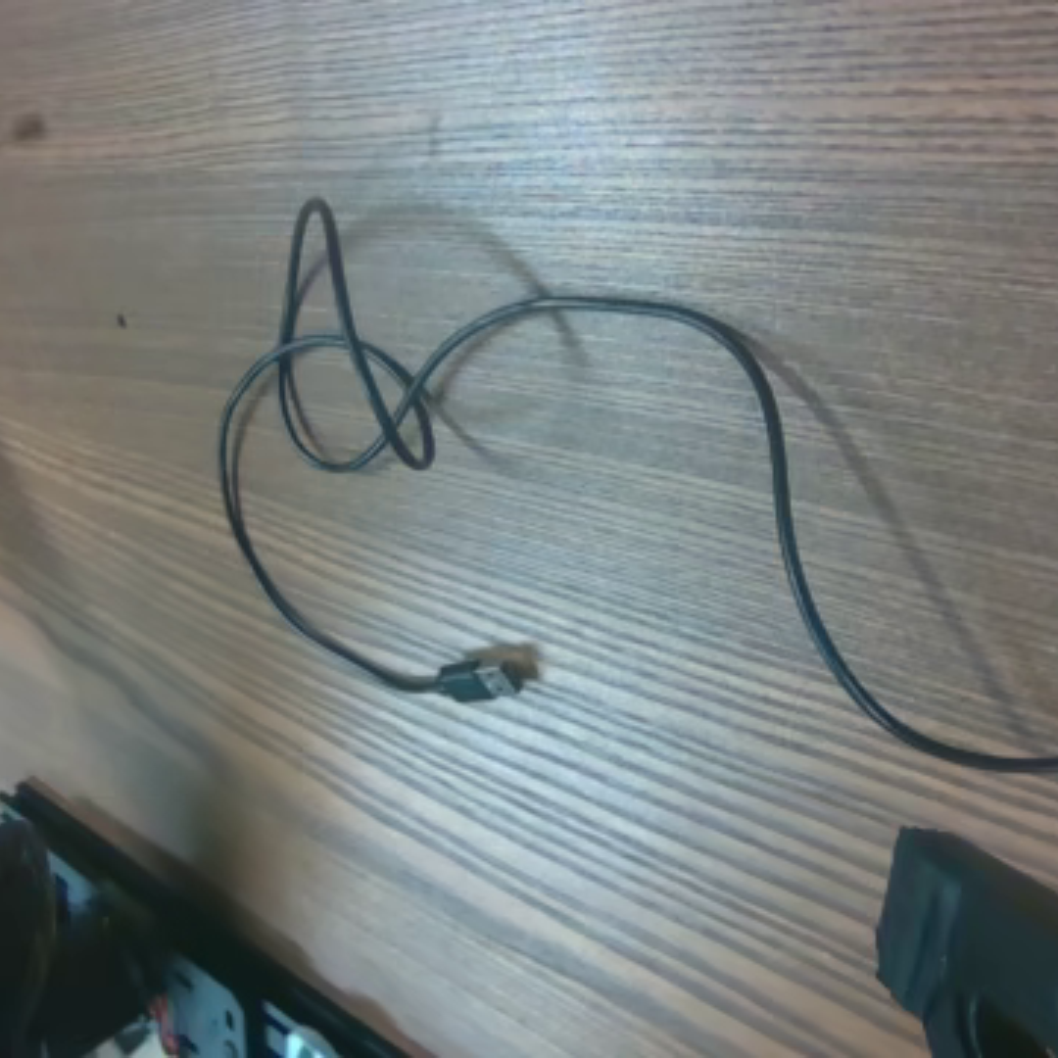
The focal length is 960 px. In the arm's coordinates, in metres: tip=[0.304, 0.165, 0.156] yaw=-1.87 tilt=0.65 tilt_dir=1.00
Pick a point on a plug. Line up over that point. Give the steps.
Plug: at (474, 680)
Spot straight below the gripper: (905, 527)
Offset right in the picture ~ -0.124 m
Offset up in the picture ~ -0.072 m
Picture right, in the arm's axes = (cos(yaw), sin(yaw)) = (cos(-1.87), sin(-1.87)) = (-0.295, -0.956)
Picture up, in the arm's axes = (-sin(yaw), cos(yaw)) = (0.956, -0.295)
Move = offset right * picture right + offset up * picture up = -0.124 * (-0.295, -0.956) + (-0.072) * (0.956, -0.295) = (-0.032, 0.140) m
New position = tip + move = (0.304, 0.165) + (-0.032, 0.140) = (0.272, 0.305) m
Distance to move = sqrt((-0.032)**2 + 0.140**2) = 0.144 m
Lined up already (within 0.02 m)? 0.144 >= 0.02, so no
